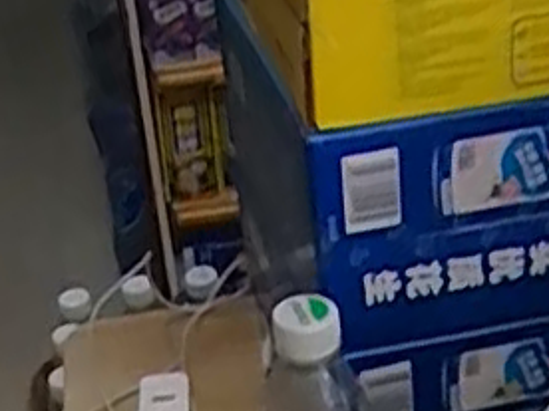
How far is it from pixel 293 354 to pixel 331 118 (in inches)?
4.57

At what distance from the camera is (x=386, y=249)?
0.583 meters

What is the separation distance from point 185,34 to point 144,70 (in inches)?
4.93

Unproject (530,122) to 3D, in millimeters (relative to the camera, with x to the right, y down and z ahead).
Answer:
(124, -41, 563)

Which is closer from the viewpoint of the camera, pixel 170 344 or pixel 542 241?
pixel 542 241

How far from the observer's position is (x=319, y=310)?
1.843 feet

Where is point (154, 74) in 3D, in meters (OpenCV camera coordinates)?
(-0.174, -0.190, 1.640)

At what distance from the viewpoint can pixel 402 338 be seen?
0.612m

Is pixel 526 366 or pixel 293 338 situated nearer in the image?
pixel 293 338

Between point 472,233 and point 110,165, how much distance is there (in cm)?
174.3

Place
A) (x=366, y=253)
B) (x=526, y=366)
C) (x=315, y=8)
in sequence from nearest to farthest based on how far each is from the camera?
(x=315, y=8), (x=366, y=253), (x=526, y=366)

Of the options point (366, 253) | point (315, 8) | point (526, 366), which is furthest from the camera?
point (526, 366)

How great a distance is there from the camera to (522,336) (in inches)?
24.77

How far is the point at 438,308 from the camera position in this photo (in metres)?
0.608

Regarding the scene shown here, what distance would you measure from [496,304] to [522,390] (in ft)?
0.212

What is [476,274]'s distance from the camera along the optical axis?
0.601m

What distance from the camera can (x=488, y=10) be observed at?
528 mm

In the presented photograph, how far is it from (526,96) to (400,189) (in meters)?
0.075

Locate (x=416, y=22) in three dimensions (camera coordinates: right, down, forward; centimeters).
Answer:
(6.5, -8.4, 52.6)

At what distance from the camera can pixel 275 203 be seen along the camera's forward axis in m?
0.872

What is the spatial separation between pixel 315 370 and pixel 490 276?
10.6 centimetres

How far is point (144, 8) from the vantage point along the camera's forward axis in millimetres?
1543
